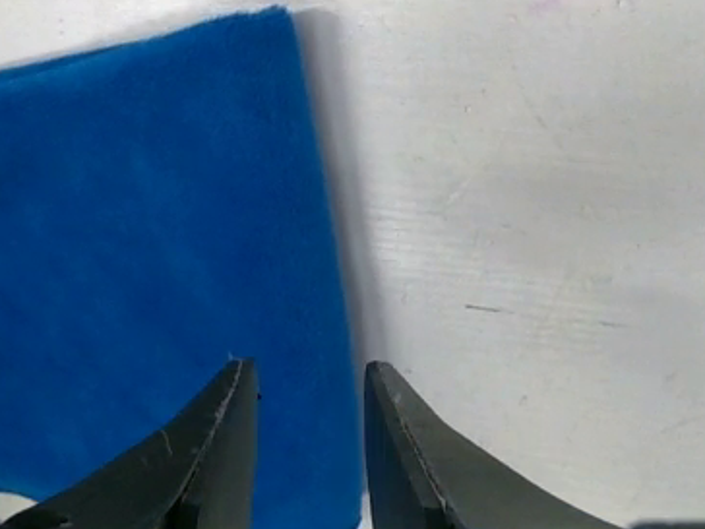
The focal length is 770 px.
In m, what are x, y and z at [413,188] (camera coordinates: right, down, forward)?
(0.017, -0.021, 0.214)

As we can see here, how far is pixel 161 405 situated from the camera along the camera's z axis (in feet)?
0.86

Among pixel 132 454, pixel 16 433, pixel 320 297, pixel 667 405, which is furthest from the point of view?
pixel 16 433

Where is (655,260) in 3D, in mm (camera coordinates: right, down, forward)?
(76, -1, 196)

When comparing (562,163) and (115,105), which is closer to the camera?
(562,163)

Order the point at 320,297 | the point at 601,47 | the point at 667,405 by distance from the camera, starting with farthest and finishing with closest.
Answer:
the point at 320,297
the point at 667,405
the point at 601,47

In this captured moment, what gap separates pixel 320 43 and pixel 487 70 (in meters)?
0.05

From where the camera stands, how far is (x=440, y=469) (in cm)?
9.0

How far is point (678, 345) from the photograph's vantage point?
0.20 meters

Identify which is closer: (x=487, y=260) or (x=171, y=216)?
(x=487, y=260)

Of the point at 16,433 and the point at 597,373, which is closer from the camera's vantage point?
the point at 597,373

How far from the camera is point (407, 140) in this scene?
0.21 m

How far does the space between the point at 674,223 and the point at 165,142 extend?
0.14m

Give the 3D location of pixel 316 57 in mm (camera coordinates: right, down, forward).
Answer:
(-10, -57, 212)

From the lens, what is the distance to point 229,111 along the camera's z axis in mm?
217

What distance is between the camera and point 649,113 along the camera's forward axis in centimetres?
18.6

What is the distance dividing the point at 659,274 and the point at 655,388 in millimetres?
32

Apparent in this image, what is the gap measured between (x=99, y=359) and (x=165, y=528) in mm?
208

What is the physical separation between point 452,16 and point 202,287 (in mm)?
110

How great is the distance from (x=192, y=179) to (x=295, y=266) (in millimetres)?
40

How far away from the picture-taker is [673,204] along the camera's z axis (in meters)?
0.19

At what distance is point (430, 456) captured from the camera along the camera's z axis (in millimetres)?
95

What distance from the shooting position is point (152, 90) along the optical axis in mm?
224
